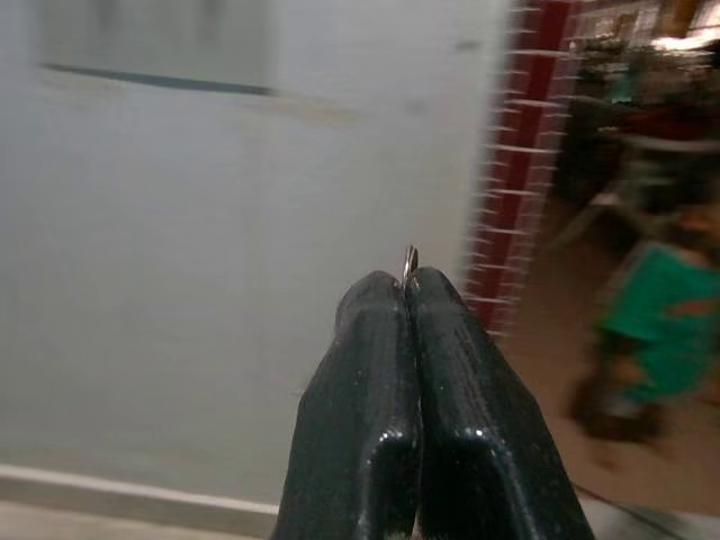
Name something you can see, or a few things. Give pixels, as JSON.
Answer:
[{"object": "thin metal key ring", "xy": [411, 262]}]

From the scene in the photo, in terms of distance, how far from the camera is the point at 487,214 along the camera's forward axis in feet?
2.121

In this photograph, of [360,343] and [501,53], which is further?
[501,53]

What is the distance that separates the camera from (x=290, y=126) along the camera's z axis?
2.069ft

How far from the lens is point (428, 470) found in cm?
6.1

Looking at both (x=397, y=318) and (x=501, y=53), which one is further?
(x=501, y=53)

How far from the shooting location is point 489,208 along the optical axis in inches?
25.29

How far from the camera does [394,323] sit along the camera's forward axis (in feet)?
0.240

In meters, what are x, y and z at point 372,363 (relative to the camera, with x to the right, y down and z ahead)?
(0.002, 0.014, 0.064)

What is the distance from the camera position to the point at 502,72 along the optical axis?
0.574m

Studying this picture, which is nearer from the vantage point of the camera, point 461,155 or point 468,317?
point 468,317

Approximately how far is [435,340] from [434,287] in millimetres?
18

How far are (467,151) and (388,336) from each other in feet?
1.927

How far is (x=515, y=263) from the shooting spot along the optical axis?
670 mm

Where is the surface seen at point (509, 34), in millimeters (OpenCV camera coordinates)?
(184, -281, 557)

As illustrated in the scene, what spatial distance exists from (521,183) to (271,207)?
0.359 metres

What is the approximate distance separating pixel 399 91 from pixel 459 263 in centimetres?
25.8

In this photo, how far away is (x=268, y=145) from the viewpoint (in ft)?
2.120
